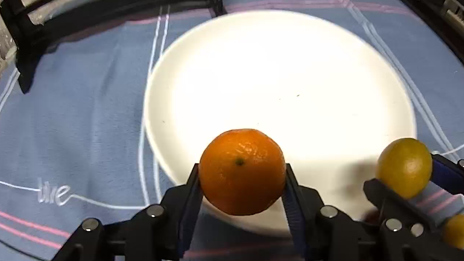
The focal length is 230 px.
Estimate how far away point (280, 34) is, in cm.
26.3
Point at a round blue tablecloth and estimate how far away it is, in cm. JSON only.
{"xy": [69, 135], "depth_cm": 18.8}
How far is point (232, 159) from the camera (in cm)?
9.8
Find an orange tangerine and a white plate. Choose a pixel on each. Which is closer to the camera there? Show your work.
Orange tangerine: at (242, 171), depth ≈ 9.6 cm
White plate: at (278, 84), depth ≈ 22.9 cm
Comparison: 9.6 < 22.9
Closer: orange tangerine
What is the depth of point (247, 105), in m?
0.21
